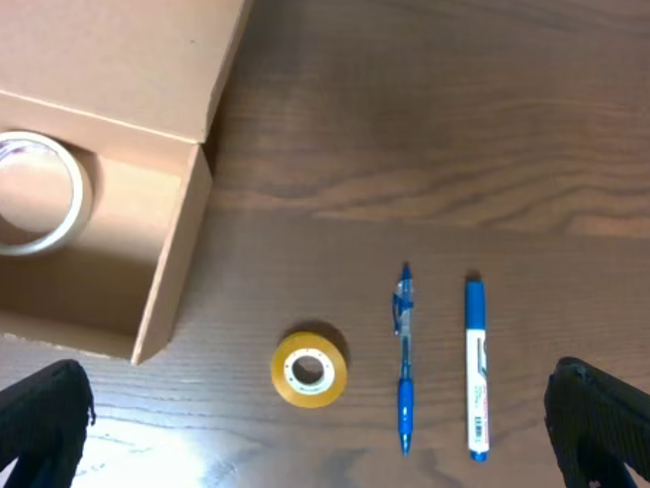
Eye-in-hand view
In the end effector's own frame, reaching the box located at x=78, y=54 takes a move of 6 inches left, 2 inches up and 9 inches forward.
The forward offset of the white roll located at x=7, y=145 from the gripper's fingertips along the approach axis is 10 inches.
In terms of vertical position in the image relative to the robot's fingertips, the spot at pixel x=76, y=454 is further down.
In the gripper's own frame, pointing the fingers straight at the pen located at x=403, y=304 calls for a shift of 3 inches right and 6 inches down.
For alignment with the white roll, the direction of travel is left.
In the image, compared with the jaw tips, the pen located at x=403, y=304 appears higher.
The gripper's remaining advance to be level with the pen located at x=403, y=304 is 10 inches.
